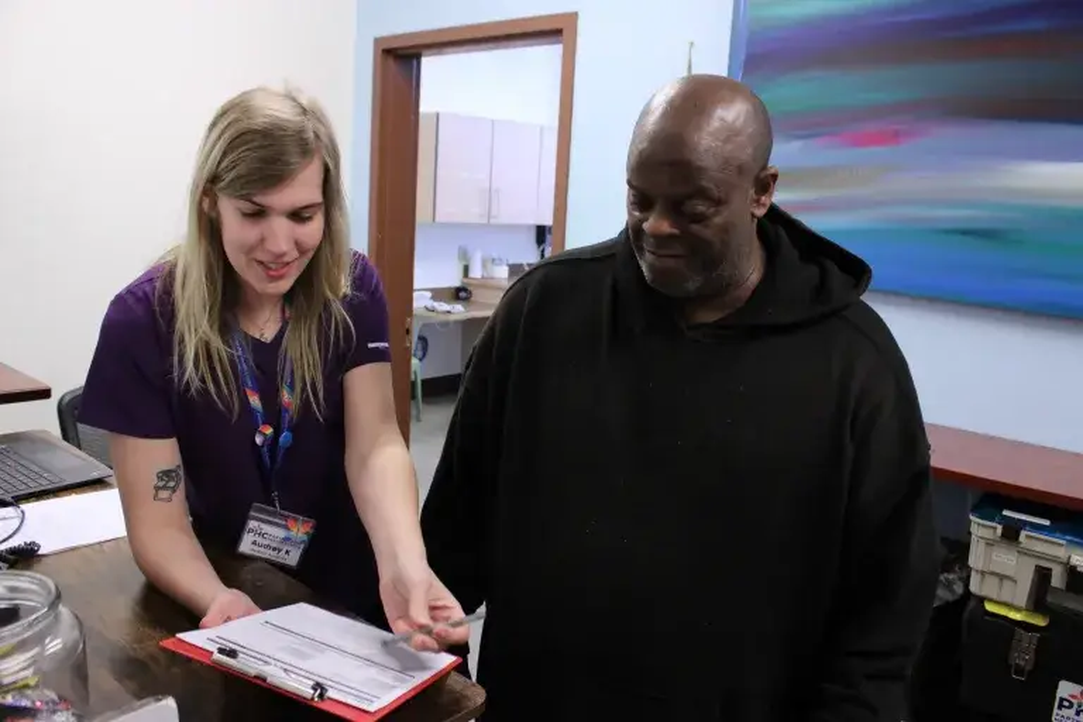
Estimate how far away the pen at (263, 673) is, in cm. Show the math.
Edges: (213, 652), (326, 695)
Actual size across the line of sight ≈ 13.1 cm
Size in pixels = √((326 − 213)² + (695 − 652)²) = 121 px
Focal length ≈ 910 px
Distance from the camera = focal length × actual size ÷ size in pixels = 910 × 13.1 ÷ 121 = 98.5 cm
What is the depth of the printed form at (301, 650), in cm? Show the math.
Edges: (176, 635), (459, 663)
Actual size across the line of sight ≈ 32.8 cm
Size in pixels = √((459 − 176)² + (663 − 635)²) = 284 px
Distance from the camera = focal length × actual size ÷ size in pixels = 910 × 32.8 ÷ 284 = 105.1 cm
